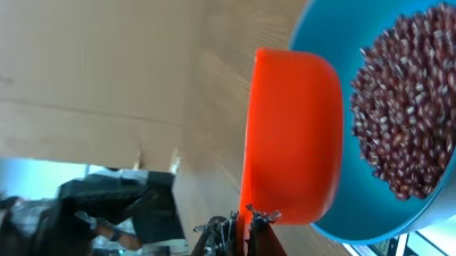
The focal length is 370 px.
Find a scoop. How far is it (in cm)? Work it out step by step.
Location: (291, 139)
Edge pixels: (287, 224), (300, 53)
Apparent size = √((300 − 287)² + (224 − 53)²) = 171 px
Actual size ≈ 5.7 cm
Depth = focal length × actual size / apparent size = 370 × 5.7 / 171 = 12.3 cm
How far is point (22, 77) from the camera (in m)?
0.884
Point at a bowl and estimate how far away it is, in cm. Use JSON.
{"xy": [342, 13], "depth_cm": 26.4}
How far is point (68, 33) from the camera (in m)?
0.880
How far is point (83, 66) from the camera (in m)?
0.915
